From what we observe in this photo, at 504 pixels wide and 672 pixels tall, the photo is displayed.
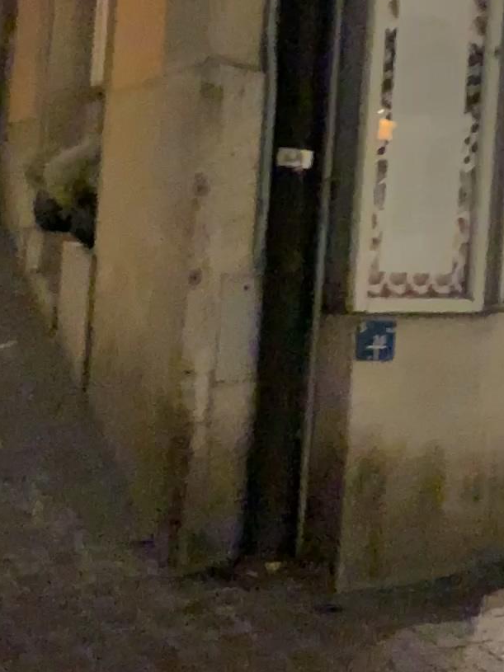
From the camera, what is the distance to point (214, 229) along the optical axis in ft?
12.2

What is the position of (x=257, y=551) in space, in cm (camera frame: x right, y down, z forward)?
(2, 60, 382)

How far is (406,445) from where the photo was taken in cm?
386

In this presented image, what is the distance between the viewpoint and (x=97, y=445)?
4671mm

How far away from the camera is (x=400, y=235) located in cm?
382

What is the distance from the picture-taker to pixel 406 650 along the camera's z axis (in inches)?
130

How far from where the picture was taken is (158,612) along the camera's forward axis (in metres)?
3.39

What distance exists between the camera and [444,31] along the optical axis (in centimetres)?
380

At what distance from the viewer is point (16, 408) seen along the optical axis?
4952mm

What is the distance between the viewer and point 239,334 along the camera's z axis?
3760 millimetres

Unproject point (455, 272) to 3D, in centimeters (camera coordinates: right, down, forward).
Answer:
(62, -19, 397)
